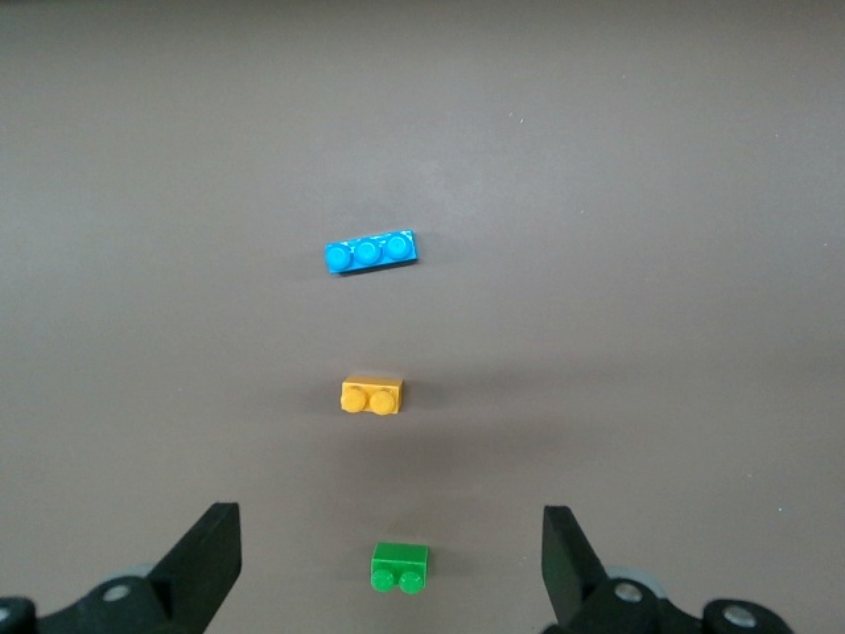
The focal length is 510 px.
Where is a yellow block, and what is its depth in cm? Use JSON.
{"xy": [376, 395], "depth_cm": 54.8}
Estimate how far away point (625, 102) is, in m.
0.549
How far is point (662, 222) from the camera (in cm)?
56.1
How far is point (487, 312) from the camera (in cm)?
58.1
